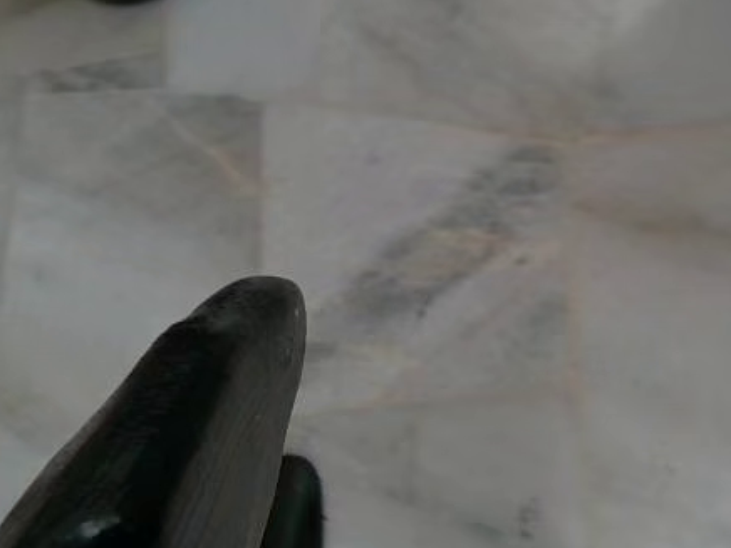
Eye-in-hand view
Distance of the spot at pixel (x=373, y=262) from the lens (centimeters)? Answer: 73.1 cm
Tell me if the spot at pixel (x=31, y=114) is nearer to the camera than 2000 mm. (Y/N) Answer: Y
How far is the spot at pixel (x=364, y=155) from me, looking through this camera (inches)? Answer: 30.0 in
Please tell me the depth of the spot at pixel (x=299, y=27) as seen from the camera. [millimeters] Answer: 832 mm
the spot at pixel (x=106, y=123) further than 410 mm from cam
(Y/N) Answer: Y
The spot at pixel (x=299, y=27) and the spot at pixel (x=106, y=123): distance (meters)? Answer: 0.274 m
